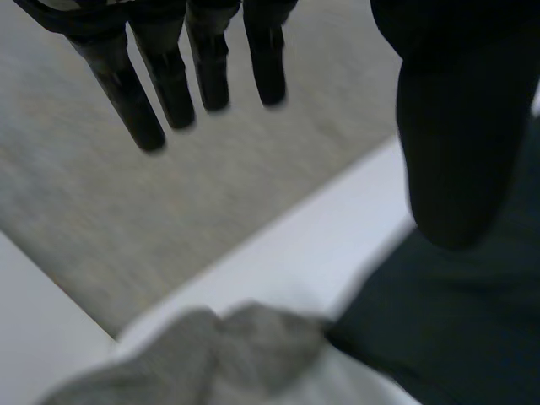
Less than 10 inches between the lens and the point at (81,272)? no
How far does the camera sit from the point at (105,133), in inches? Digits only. 22.6
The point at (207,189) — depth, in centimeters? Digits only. 65.5
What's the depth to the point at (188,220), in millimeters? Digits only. 660
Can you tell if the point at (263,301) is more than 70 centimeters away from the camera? no
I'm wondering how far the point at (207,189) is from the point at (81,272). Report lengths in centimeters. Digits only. 28.6
